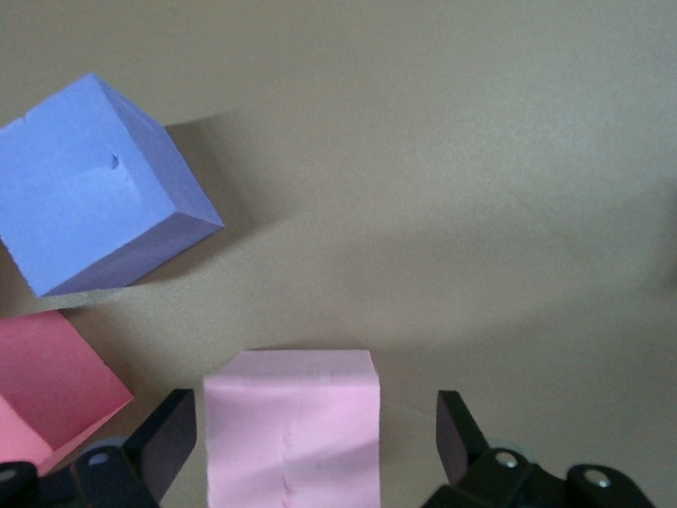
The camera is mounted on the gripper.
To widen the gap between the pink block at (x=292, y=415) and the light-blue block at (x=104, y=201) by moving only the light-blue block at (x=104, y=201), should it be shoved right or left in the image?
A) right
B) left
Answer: B
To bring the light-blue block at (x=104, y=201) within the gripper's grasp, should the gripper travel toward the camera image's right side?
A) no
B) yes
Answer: A
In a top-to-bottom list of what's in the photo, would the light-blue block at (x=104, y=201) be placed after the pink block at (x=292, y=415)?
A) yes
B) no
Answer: B
